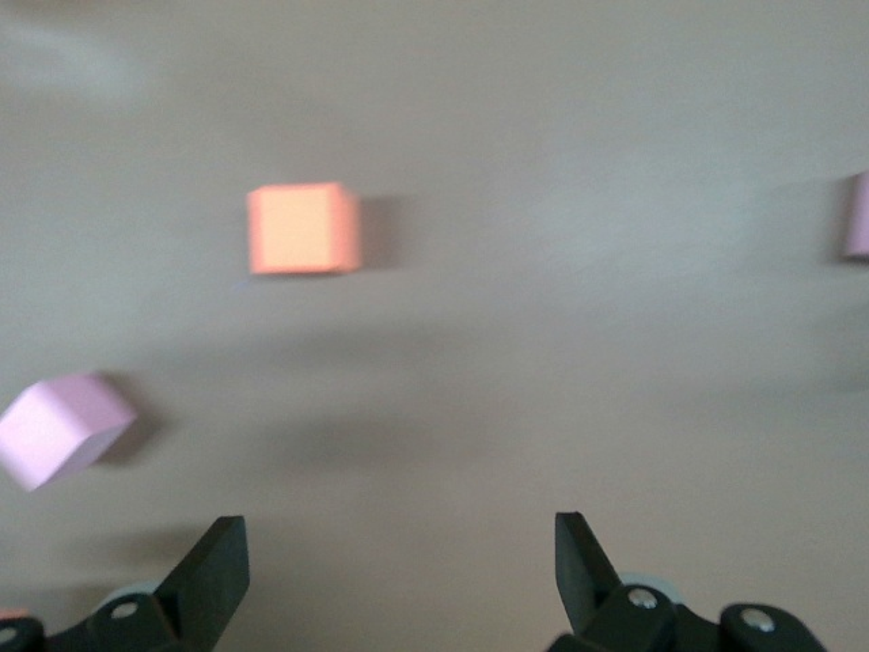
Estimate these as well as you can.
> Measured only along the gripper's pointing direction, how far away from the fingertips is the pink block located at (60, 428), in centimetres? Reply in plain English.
24.2 cm along the approach axis.
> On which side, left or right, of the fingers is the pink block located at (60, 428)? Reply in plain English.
From what I can see, left.
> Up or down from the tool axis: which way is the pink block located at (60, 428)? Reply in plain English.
Move down.
